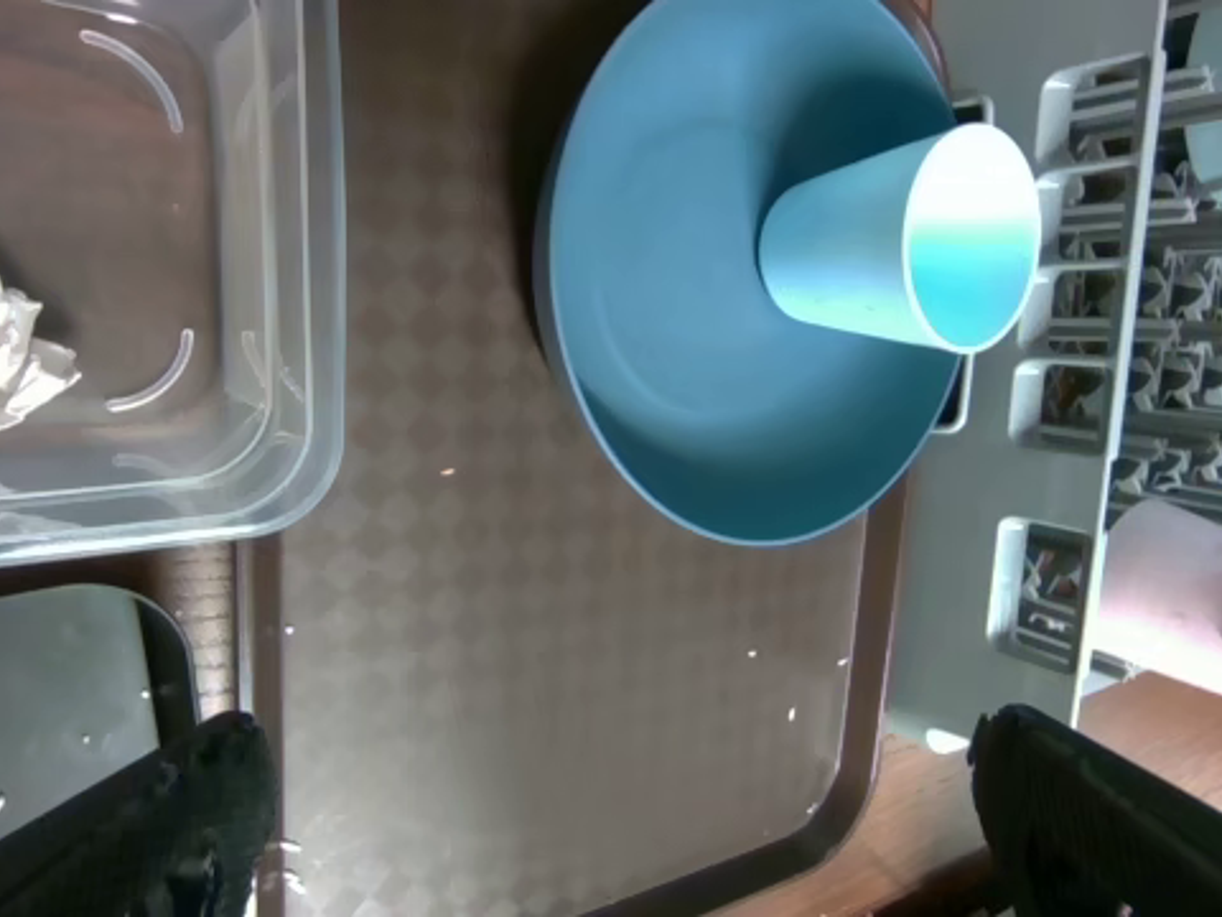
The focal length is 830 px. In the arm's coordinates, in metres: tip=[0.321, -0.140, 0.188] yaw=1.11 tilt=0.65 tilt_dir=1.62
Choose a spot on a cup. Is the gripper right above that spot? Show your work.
Cup: pixel (902, 238)
Going straight down, the gripper lands at: (267, 482)
Gap right in the image ≈ 0.178 m
Gap up in the image ≈ 0.078 m
Image right, in the arm's axes = (cos(yaw), sin(yaw)) = (cos(1.11), sin(1.11)) = (0.445, 0.896)
Image up, in the arm's axes = (-sin(yaw), cos(yaw)) = (-0.896, 0.445)
Move = gap right · image right + gap up · image up = 0.178 · (0.445, 0.896) + 0.078 · (-0.896, 0.445) = (0.009, 0.194) m
Target = tip + move = (0.321, -0.140) + (0.009, 0.194) = (0.330, 0.054) m
Length of the move = √(0.009² + 0.194²) = 0.194 m
Lined up (within 0.02 m)? 0.194 ≥ 0.02, so no
